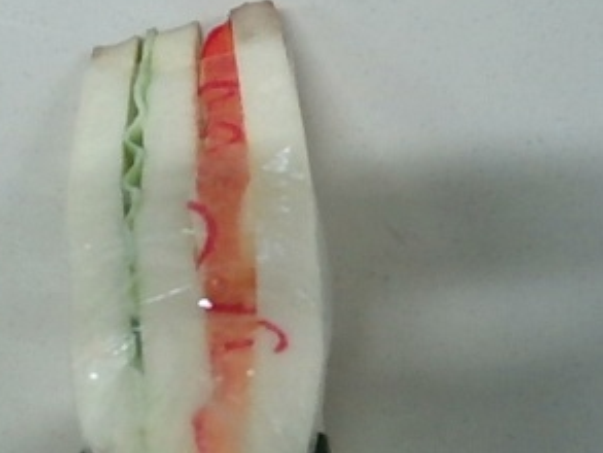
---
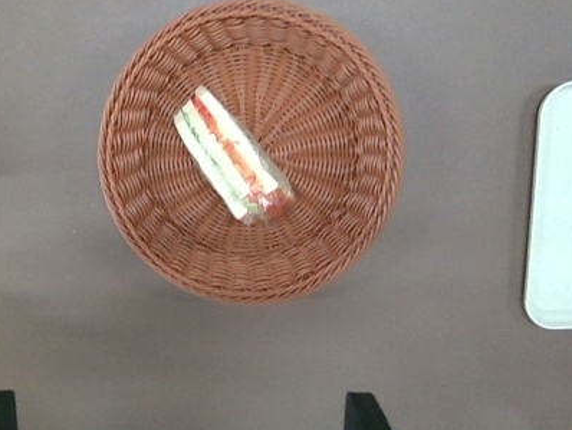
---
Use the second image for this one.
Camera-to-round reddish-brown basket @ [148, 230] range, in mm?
~561 mm
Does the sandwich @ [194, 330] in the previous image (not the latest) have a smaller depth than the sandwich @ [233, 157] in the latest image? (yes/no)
yes
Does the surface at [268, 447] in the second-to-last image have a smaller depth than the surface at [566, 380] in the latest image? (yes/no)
yes
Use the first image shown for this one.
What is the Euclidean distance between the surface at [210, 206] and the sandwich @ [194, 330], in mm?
~24 mm
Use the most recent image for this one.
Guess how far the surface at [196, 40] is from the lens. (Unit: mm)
~530 mm
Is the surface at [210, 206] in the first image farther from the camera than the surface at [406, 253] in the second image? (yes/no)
no
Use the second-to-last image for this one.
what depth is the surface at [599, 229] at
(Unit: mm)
~205 mm
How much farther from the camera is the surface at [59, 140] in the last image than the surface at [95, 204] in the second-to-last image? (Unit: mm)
421 mm
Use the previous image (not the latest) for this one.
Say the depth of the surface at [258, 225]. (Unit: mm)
~147 mm
